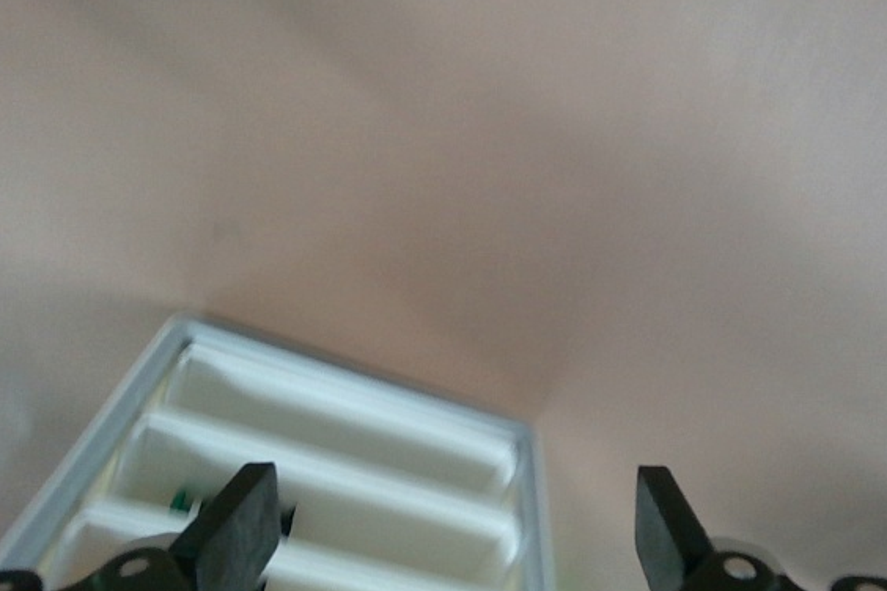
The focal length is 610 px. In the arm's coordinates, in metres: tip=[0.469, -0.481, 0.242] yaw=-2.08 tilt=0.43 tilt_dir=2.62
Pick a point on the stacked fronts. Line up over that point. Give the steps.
Stacked fronts: at (334, 437)
Spot straight below the gripper: (479, 170)
Error right in the picture: about -0.116 m
Error up in the picture: about -0.205 m
Picture right, in the arm's axes = (cos(yaw), sin(yaw)) = (cos(-2.08), sin(-2.08)) = (-0.487, -0.873)
Picture up, in the arm's axes = (-sin(yaw), cos(yaw)) = (0.873, -0.487)
Move = error right * picture right + error up * picture up = -0.116 * (-0.487, -0.873) + (-0.205) * (0.873, -0.487) = (-0.122, 0.201) m
New position = tip + move = (0.469, -0.481) + (-0.122, 0.201) = (0.347, -0.280) m
Length of the move = sqrt((-0.122)^2 + 0.201^2) = 0.235 m
Lined up before moving (within 0.02 m)? 0.235 >= 0.02, so no
